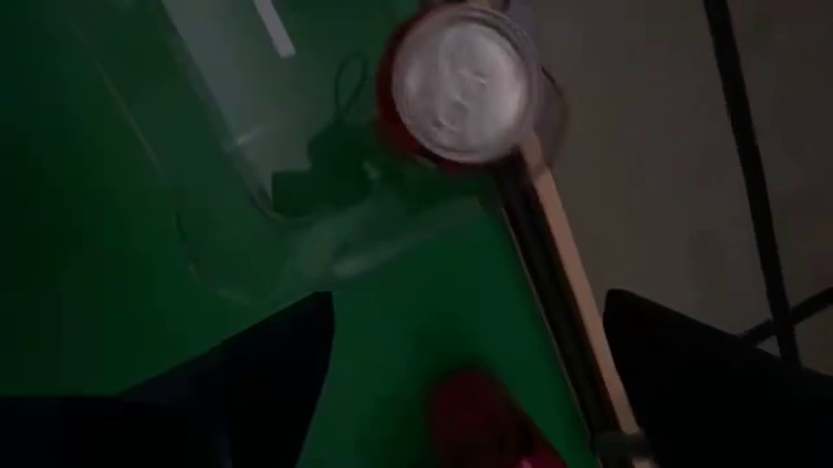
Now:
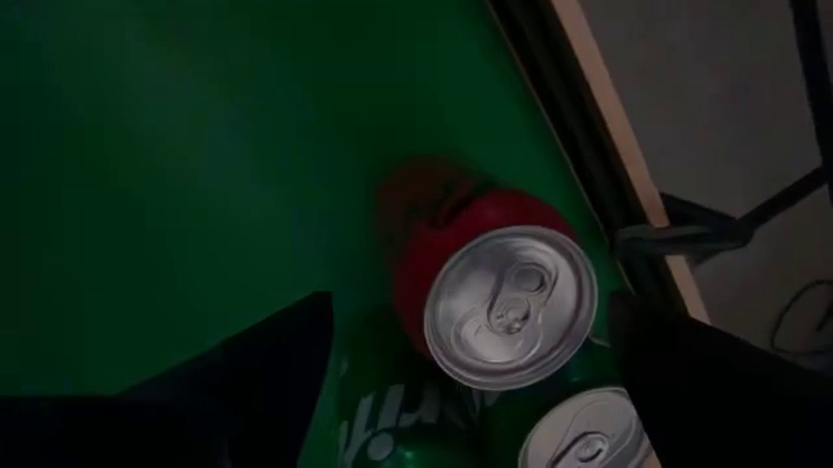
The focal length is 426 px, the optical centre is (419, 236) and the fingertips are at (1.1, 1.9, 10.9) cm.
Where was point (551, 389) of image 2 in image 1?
out of view
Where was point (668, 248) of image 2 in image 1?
[634, 453]
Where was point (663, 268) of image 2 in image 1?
[629, 466]
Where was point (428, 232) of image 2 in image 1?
out of view
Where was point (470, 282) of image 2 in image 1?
out of view
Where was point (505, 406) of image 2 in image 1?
out of view
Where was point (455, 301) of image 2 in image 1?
out of view
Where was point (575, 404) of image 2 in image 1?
out of view
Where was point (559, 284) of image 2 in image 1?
out of view
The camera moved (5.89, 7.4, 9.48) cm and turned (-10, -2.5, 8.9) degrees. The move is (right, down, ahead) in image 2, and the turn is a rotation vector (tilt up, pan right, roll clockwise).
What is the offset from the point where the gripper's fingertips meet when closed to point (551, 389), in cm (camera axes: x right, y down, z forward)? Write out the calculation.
Same point in image 1: out of view, so can't triangulate
Estimated depth ≈ 14.4 cm
Right of the camera = (x - centre x) · depth / focal length = (551 - 419) · 14.4 / 426 = 4.5 cm
Down from the camera = (y - centre y) · depth / focal length = (389 - 236) · 14.4 / 426 = 5.2 cm
From the fingertips = (right, down, depth) - fingertips = (4.5, 5.2, 14.4) - (1.1, 1.9, 10.9) = (3.4, 3.3, 3.5) cm
Between the fingers? no
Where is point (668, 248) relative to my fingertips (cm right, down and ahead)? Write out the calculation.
Same point in image 1: (634, 453)
Lens distortion: small
Corrected for the turn = (634, 453) rotated by (10, 2.5, -8.9) degrees = (668, 336)
Disparity in y = 336 - 248 = 88 px
Pixels from centre = 336 - 236 = 100 px
Depth = (focal length · move down - pixels from centre · move ahead) / disparity = (426 · 7.4 - 100 · 9.48) / 88 = (3152.4 - 948) / 88 = 2204.4 / 88 = 25.1 cm
Right of the camera ≈ 14.9 cm
Down from the camera ≈ 0.7 cm
From the fingertips = (right, down, depth) - fingertips = (14.9, 0.7, 25.1) - (1.1, 1.9, 10.9) = (13.8, -1.2, 14.2) cm
Between the fingers? no
